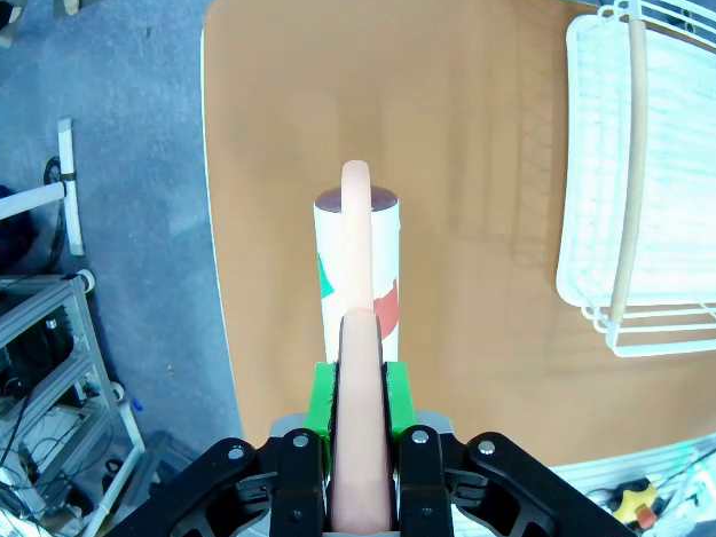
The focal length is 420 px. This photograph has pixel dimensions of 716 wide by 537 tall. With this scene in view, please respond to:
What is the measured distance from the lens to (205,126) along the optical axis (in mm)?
389

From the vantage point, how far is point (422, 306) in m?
0.438

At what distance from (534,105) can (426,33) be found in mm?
128

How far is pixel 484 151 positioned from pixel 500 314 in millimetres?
176

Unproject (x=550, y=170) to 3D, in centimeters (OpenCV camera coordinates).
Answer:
(19.8, -10.2, 38.9)

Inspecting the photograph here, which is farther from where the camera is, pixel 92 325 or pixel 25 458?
pixel 92 325

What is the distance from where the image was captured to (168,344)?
1319 millimetres

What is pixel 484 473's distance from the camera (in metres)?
0.091

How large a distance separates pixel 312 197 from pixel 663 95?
0.416 meters

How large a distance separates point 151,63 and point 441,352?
3.820 feet

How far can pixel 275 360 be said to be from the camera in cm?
46.5

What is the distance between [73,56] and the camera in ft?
3.358

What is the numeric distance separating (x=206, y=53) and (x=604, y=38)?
16.39 inches

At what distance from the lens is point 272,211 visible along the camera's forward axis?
1.356ft

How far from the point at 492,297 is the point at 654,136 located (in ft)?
0.881

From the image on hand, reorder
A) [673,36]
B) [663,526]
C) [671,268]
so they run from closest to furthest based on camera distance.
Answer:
1. [673,36]
2. [671,268]
3. [663,526]

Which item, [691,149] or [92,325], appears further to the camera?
[92,325]

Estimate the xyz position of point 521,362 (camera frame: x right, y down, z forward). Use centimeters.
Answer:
(19.3, 11.0, 45.5)

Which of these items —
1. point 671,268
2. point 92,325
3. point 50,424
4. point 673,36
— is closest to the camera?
point 673,36

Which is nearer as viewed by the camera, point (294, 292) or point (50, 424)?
point (294, 292)

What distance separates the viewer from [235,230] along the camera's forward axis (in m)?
0.422

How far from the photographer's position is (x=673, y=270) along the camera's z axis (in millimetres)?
411

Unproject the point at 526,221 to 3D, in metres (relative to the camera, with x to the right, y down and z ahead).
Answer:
(0.175, -0.049, 0.406)
